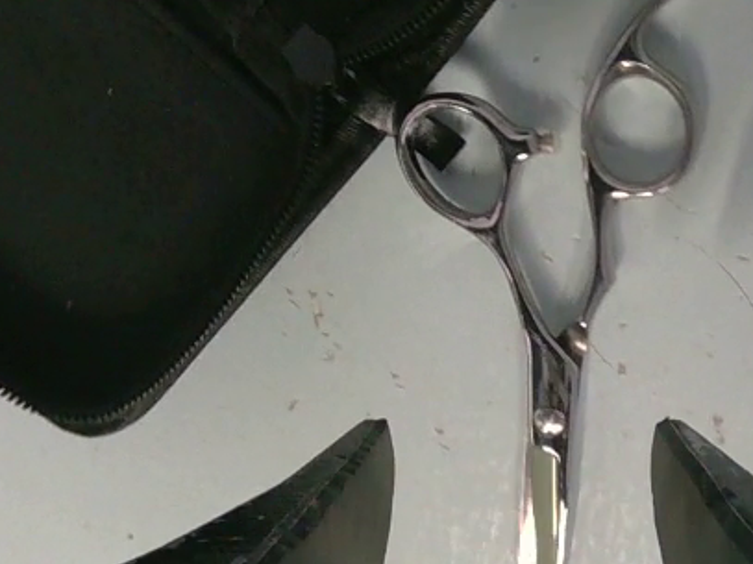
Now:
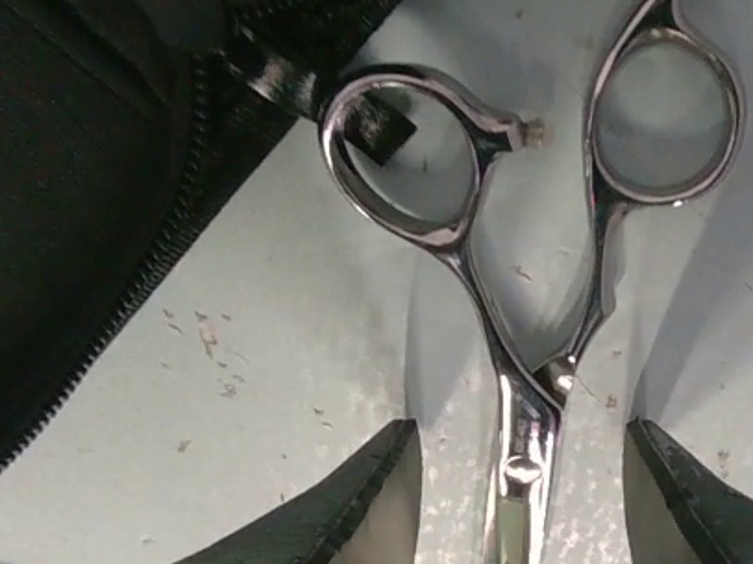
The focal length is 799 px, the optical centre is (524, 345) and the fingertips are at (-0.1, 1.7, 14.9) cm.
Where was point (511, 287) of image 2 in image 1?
[539, 268]
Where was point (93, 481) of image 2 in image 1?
[224, 434]
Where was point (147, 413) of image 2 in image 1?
[267, 375]
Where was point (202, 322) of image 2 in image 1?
[313, 298]
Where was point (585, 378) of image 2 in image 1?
[598, 345]
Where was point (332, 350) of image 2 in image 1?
[405, 323]
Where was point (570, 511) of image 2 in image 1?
[594, 473]
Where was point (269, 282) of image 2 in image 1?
[361, 266]
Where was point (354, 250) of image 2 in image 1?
[421, 238]
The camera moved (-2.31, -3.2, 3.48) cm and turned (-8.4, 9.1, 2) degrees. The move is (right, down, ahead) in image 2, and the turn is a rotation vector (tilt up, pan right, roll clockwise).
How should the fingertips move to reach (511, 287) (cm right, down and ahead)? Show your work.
In image 1: (539, 268)
Lens distortion: small
Corrected for the turn = (539, 268) rotated by (8.4, -9.1, -2) degrees = (405, 147)
Disparity in y = 147 - 287 = -140 px
Pixels from centre = 147 - 345 = -198 px
Depth = (focal length * move down - pixels from centre * move ahead) / disparity = (799 * (-3.2) - (-198) * 3.48) / (-140) = (-2556.8 - (-689.04)) / (-140) = -1867.76 / (-140) = 13.3 cm
Right of the camera = (x - centre x) * depth / focal length = (511 - 524) * 13.3 / 799 = -0.2 cm
Down from the camera = (y - centre y) * depth / focal length = (287 - 345) * 13.3 / 799 = -1.0 cm
Offset = (right, down, depth) - fingertips = (-0.2, -1.0, 13.3) - (-0.1, 1.7, 14.9) = (-0.1, -2.7, -1.6) cm
Would the fingertips close on that exact spot? no
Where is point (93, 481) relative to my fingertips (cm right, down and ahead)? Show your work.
In image 1: (224, 434)
Lens distortion: small
Corrected for the turn = (224, 434) rotated by (8.4, -9.1, -2) degrees = (73, 332)
Disparity in y = 332 - 481 = -149 px
Pixels from centre = 332 - 345 = -13 px
Depth = (focal length * move down - pixels from centre * move ahead) / disparity = (799 * (-3.2) - (-13) * 3.48) / (-149) = (-2556.8 - (-45.24)) / (-149) = -2511.56 / (-149) = 16.9 cm
Right of the camera = (x - centre x) * depth / focal length = (93 - 524) * 16.9 / 799 = -9.1 cm
Down from the camera = (y - centre y) * depth / focal length = (481 - 345) * 16.9 / 799 = 2.9 cm
Offset = (right, down, depth) - fingertips = (-9.1, 2.9, 16.9) - (-0.1, 1.7, 14.9) = (-9.0, 1.2, 2.0) cm
Would the fingertips close on that exact spot? no
